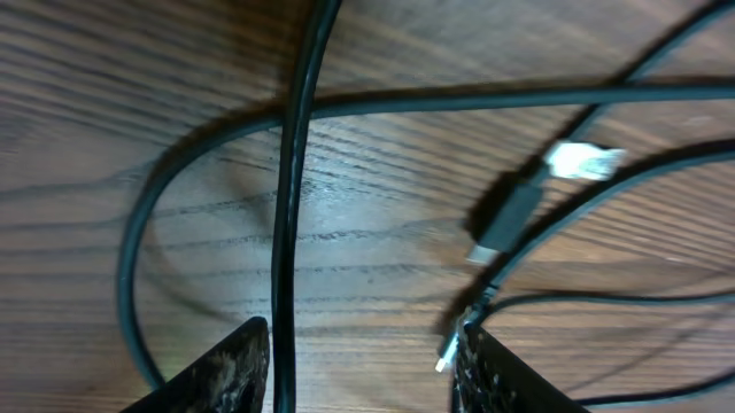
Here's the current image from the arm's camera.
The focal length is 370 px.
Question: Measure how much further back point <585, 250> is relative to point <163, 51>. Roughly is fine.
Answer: About 50 millimetres.

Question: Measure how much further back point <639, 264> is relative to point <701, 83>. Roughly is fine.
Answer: About 42 millimetres.

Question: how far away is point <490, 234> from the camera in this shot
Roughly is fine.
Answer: About 103 millimetres.

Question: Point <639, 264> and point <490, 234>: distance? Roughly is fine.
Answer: About 69 millimetres.

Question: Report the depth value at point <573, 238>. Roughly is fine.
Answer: About 118 millimetres.

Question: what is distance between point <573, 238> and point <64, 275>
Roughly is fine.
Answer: About 154 millimetres.

